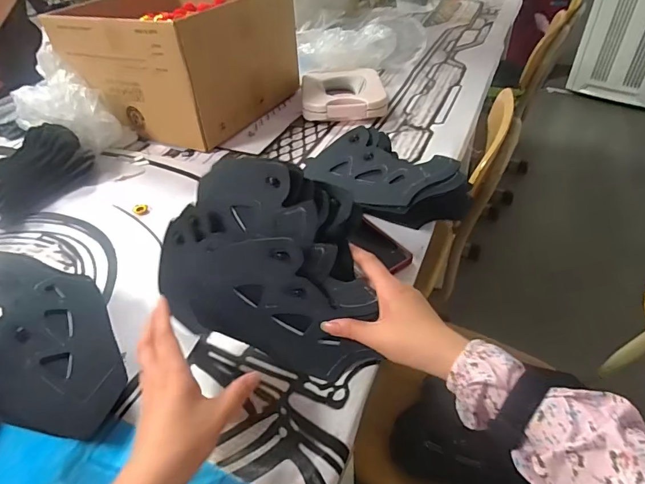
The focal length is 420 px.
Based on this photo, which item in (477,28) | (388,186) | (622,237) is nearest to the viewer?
(388,186)

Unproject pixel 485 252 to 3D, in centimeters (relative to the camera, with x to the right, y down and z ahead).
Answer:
(56.3, 3.6, 147.3)

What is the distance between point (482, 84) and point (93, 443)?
896mm

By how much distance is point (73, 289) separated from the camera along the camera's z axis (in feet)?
1.451

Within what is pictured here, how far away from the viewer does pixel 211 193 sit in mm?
440

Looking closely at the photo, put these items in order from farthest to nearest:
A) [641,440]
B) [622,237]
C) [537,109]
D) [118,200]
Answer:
[537,109]
[622,237]
[118,200]
[641,440]

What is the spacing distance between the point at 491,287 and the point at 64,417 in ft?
4.364

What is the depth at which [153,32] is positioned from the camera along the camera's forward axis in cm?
61.8

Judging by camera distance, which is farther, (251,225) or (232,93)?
(232,93)

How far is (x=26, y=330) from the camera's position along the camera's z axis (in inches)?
15.29

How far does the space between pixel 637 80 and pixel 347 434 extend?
6.526ft

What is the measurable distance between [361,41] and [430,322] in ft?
2.402

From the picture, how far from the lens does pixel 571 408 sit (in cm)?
30.0

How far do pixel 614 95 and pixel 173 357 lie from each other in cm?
212.9

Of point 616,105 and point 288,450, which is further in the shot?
point 616,105

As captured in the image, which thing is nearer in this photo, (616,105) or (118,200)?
(118,200)

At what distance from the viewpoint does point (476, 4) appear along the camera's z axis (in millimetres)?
1226

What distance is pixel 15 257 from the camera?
0.439 metres

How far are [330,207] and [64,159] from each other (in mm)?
503

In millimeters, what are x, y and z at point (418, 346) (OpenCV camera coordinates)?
(84, 92, 371)

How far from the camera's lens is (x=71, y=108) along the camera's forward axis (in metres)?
0.675

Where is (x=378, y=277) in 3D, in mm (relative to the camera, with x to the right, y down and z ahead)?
(52, 33, 395)

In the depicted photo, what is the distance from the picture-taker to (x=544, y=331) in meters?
1.253
